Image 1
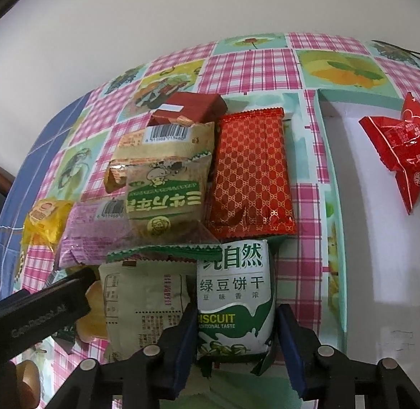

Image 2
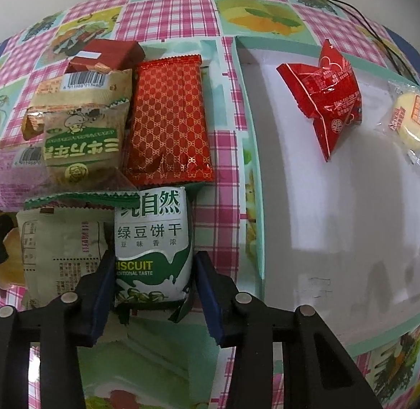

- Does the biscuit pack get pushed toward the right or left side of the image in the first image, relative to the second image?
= right
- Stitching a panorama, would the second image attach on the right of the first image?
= yes
